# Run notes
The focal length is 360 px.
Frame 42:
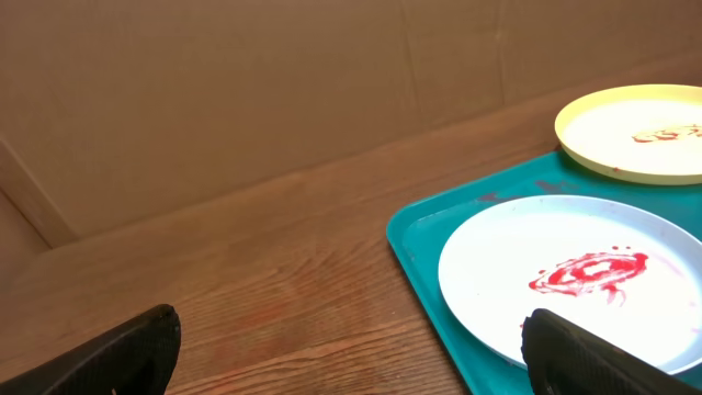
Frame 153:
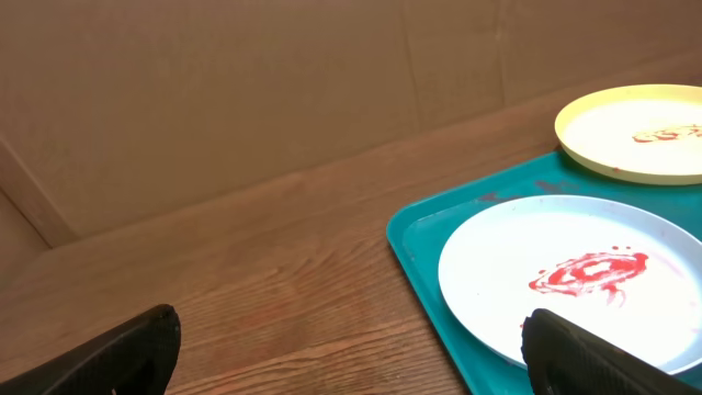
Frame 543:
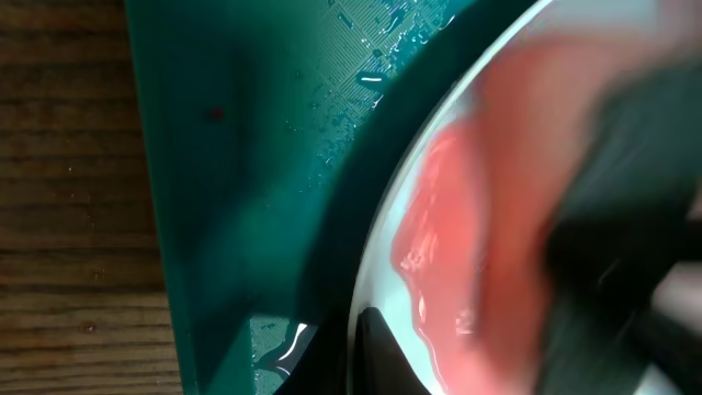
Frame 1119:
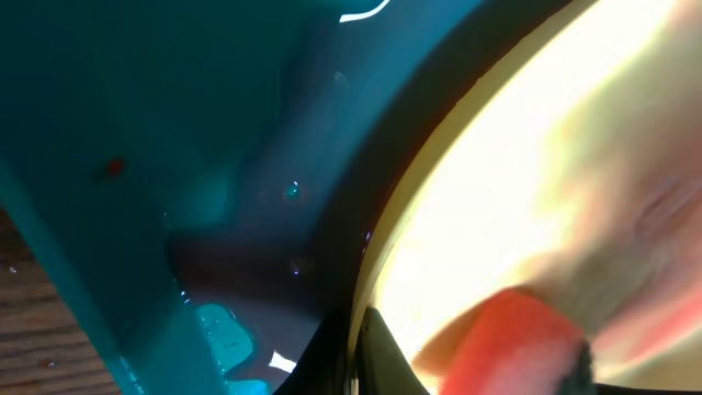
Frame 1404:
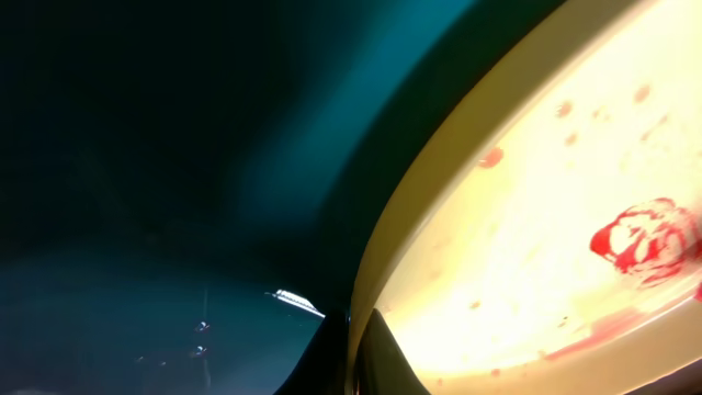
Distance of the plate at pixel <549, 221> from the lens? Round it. About 4 inches.
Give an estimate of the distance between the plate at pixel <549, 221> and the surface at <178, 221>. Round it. About 4 inches apart.
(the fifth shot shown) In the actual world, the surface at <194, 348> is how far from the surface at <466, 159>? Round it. It's about 3 inches.
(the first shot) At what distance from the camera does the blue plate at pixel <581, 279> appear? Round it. It's about 11 inches away.
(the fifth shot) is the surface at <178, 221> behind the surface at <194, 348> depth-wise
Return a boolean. False
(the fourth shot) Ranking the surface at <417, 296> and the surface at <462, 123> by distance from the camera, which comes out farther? The surface at <417, 296> sits farther back.
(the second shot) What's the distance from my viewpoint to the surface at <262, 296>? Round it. Looks like 15 inches.
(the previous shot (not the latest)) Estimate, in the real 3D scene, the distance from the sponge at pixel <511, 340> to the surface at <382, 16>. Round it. 3 inches or so.
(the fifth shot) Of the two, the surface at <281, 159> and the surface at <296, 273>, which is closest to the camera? The surface at <281, 159> is in front.
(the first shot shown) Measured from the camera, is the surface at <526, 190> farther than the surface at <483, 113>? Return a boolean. False
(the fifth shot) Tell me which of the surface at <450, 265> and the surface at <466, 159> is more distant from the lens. Looks like the surface at <450, 265>.
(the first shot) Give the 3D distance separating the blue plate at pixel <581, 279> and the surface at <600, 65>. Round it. Looks like 20 inches.
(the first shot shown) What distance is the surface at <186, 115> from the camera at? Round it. It's 22 inches away.
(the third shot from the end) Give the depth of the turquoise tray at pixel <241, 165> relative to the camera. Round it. Roughly 3 inches from the viewpoint.
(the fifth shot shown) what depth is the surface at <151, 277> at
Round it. Approximately 3 inches.
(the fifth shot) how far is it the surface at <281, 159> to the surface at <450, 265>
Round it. Roughly 2 inches.
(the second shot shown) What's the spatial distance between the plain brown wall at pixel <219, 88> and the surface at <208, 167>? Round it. About 5 inches, straight-line.
